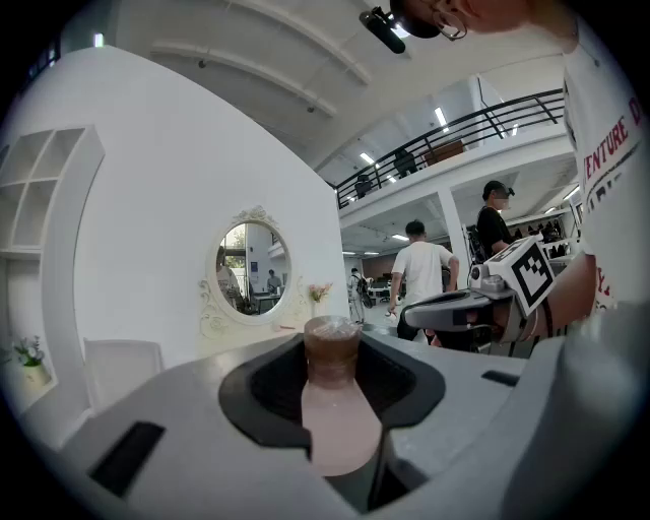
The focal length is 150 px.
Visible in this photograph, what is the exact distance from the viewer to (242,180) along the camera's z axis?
87.7 centimetres

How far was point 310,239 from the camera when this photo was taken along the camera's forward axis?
1195 millimetres

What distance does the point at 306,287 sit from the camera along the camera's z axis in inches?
42.35

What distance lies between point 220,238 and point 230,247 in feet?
0.26

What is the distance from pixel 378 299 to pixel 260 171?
16.356 feet

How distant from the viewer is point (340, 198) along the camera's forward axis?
4.23 metres

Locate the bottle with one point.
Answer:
(335, 406)

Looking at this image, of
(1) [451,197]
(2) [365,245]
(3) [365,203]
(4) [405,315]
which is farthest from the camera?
(2) [365,245]

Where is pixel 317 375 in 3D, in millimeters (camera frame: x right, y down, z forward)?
(-6, 75, 85)

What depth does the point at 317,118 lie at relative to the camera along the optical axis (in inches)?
145.84

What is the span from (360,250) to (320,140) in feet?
13.10

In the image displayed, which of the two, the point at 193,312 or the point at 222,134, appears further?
the point at 222,134

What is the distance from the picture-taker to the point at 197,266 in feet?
2.14

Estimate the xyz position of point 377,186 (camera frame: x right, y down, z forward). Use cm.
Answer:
(124.3, -177.8, 344.2)

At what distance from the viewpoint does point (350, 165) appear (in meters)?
5.03

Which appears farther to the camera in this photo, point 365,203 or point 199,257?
point 365,203

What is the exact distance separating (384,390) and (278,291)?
98.0cm

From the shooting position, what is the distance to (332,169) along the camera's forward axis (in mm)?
5086
